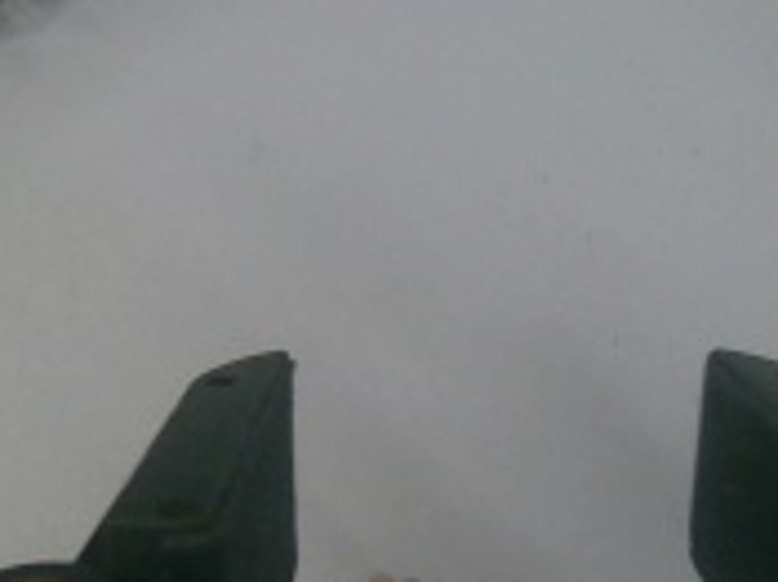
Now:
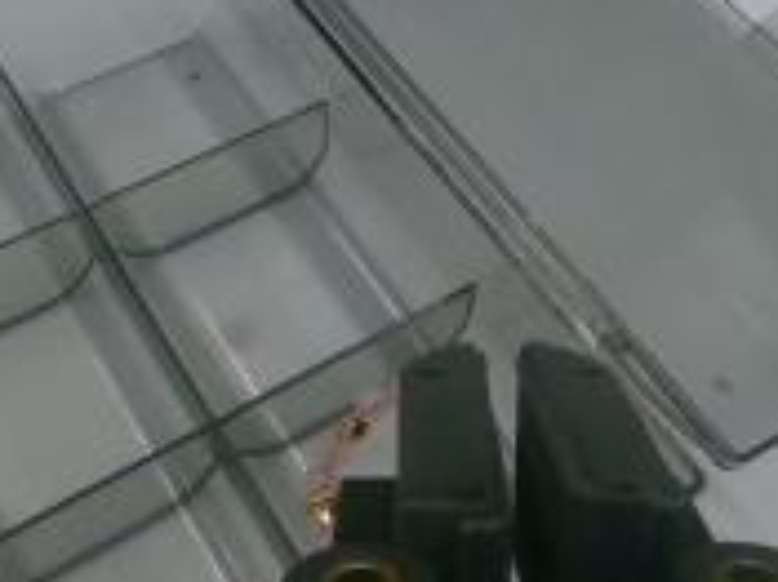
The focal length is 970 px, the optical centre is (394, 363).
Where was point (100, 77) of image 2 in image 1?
out of view
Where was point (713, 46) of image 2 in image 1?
out of view
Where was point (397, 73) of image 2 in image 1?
out of view
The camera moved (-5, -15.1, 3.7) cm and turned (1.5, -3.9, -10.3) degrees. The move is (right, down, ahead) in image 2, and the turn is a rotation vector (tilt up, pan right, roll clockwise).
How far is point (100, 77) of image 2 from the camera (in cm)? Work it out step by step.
Match in image 1: out of view, so can't triangulate
Depth by eye ~ 25.5 cm
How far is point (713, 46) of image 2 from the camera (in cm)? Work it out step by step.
Match in image 1: out of view, so can't triangulate
Depth by eye ~ 27.0 cm
